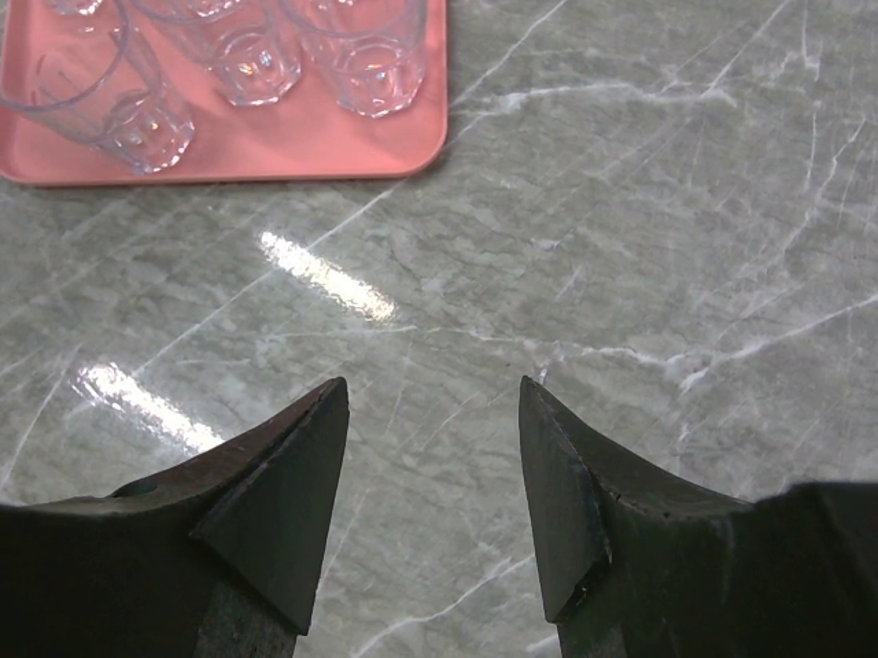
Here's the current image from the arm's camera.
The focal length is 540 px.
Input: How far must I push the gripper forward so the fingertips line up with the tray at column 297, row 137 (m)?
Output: 0.25 metres
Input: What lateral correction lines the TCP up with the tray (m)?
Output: Left by 0.10 metres
